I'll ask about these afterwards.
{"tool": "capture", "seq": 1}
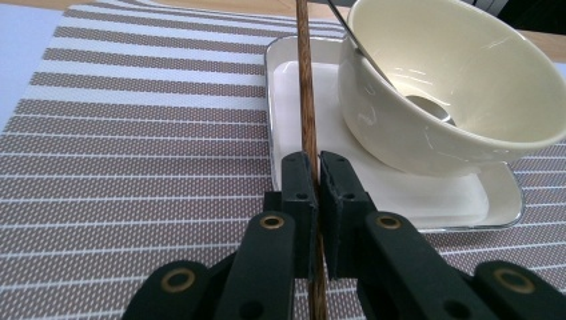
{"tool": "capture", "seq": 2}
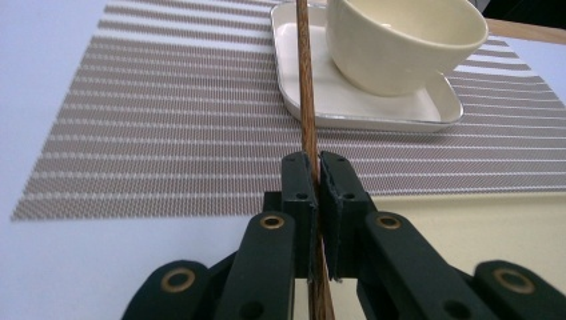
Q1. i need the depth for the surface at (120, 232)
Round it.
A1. 14 cm from the camera.

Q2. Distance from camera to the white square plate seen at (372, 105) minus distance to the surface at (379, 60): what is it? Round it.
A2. About 4 cm.

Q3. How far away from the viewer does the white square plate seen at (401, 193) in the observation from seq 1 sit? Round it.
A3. About 17 cm from the camera.

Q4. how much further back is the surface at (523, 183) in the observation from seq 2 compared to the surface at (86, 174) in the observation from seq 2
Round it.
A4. About 6 cm.

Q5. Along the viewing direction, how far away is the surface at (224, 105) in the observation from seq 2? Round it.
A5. It's about 21 cm away.

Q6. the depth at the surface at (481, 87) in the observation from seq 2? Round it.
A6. That's 29 cm.

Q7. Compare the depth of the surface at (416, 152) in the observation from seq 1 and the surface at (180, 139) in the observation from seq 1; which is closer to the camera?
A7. Going with the surface at (416, 152) in the observation from seq 1.

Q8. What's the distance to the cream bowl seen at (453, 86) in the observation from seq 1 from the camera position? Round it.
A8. 20 cm.

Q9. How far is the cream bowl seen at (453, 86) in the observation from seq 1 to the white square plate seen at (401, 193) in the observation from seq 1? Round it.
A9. Best guess: 9 cm.

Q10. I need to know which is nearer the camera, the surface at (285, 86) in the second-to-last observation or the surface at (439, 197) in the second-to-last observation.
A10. The nearer one is the surface at (439, 197) in the second-to-last observation.

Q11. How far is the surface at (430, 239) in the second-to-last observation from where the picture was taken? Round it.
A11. Depth: 16 cm.

